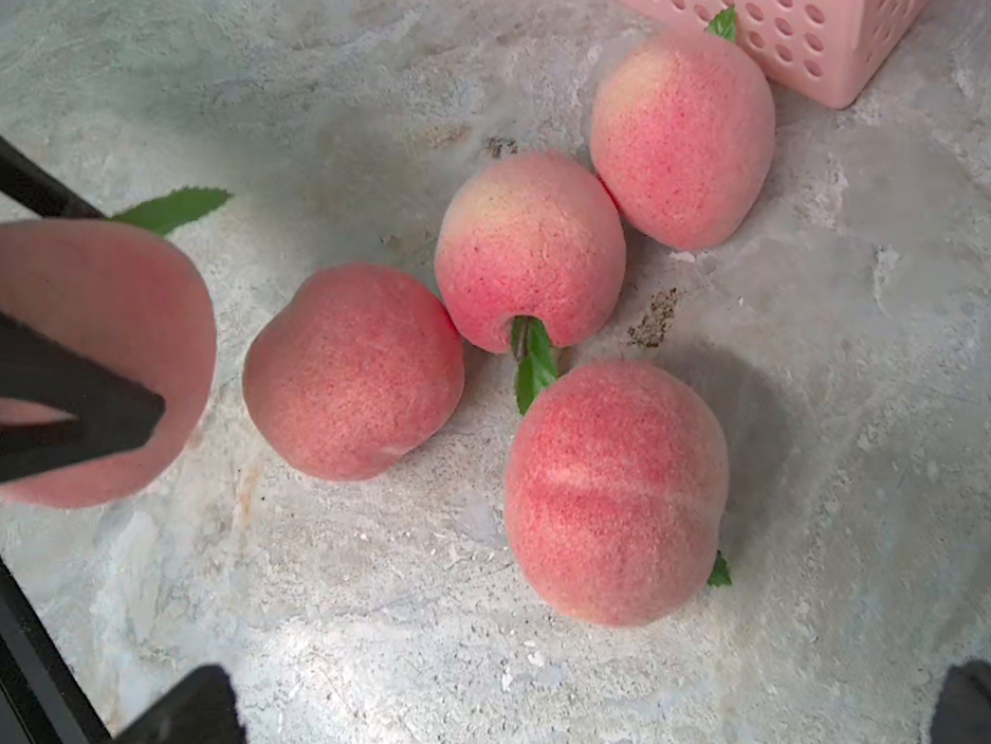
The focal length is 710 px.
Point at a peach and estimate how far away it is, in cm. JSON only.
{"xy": [616, 464], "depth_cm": 20.9}
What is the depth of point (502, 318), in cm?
26.5
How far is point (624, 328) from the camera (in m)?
0.299
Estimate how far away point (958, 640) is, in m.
0.231
